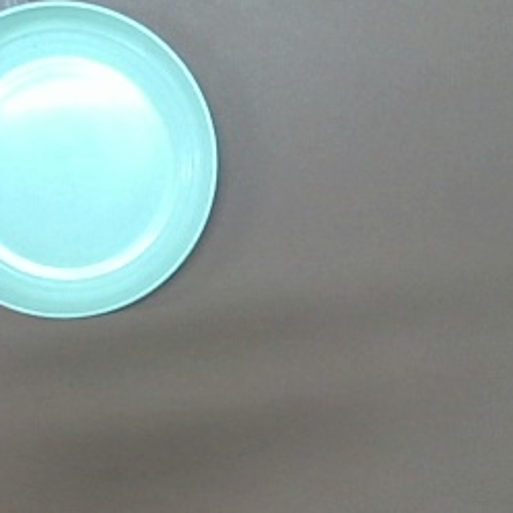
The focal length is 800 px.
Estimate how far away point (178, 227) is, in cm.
51.9
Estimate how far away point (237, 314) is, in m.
0.546
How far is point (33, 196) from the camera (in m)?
0.525
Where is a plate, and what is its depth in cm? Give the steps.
Location: (58, 130)
Opposite edges: (61, 3), (61, 316)
Size in pixels = 316 - 3 = 313 px
Physical size: about 19.6 cm
Distance = focal length * physical size / size in pixels = 800 * 19.6 / 313 = 50.1 cm
